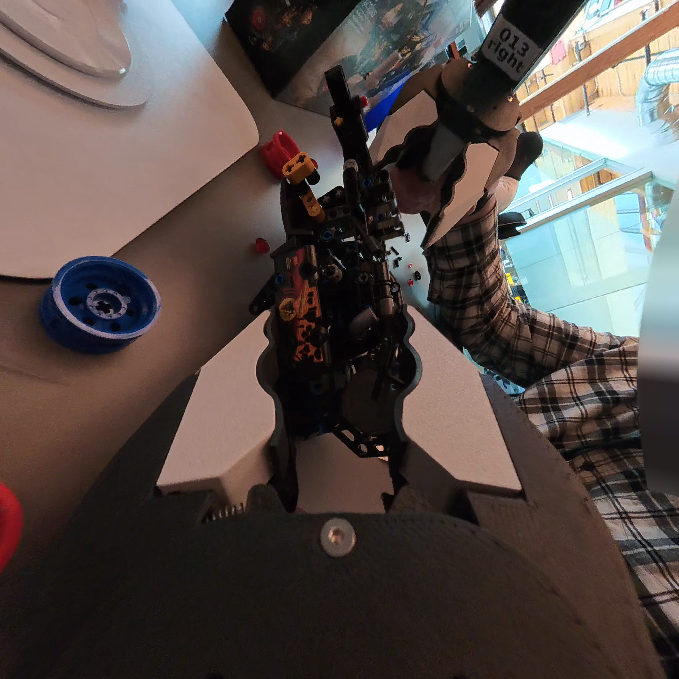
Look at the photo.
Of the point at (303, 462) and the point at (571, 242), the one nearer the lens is the point at (303, 462).
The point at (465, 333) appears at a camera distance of 48.8 centimetres.
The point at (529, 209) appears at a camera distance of 418.6 centimetres.
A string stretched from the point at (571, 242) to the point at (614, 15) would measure 250.4 centimetres.
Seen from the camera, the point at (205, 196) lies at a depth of 17.2 centimetres.
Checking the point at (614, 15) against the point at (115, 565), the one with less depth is the point at (115, 565).
